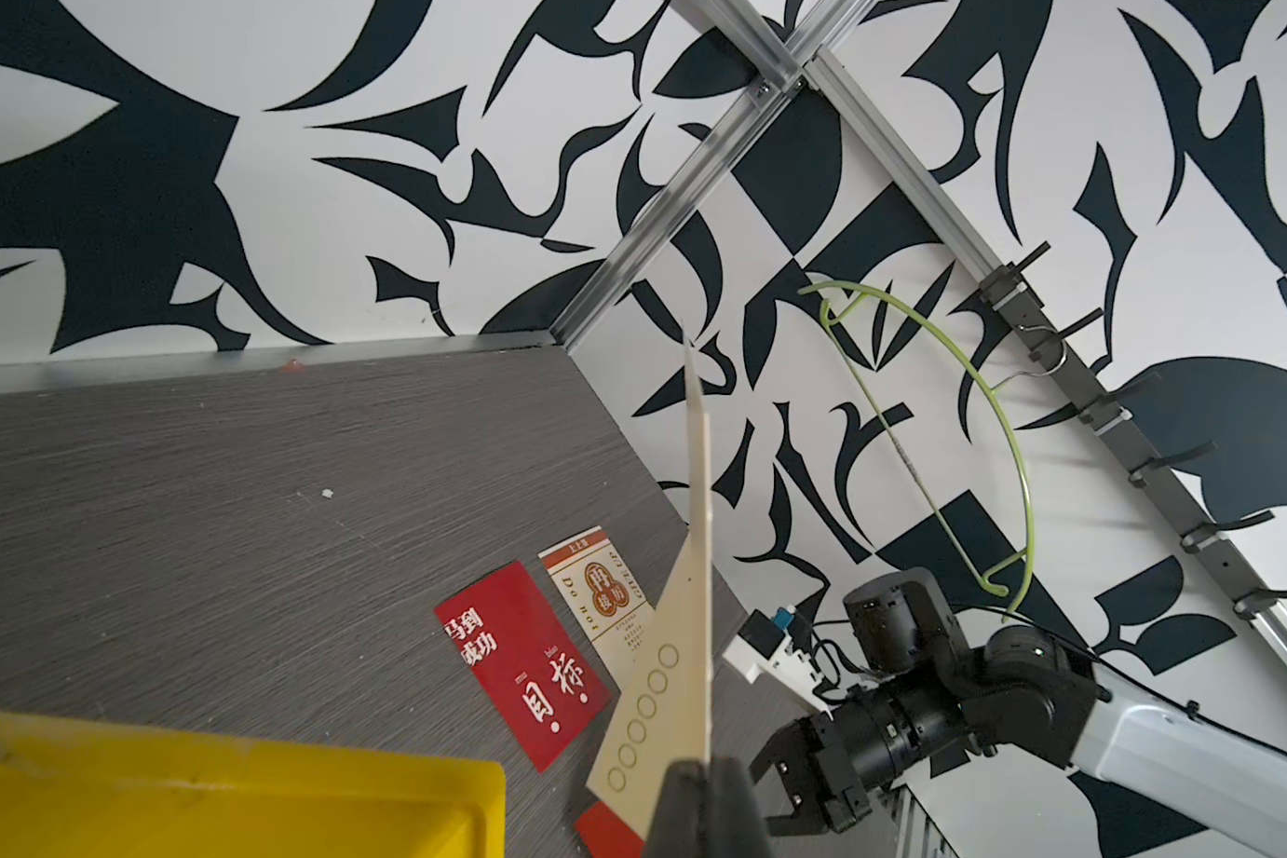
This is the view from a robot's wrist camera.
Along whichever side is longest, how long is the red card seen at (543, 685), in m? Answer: 0.14m.
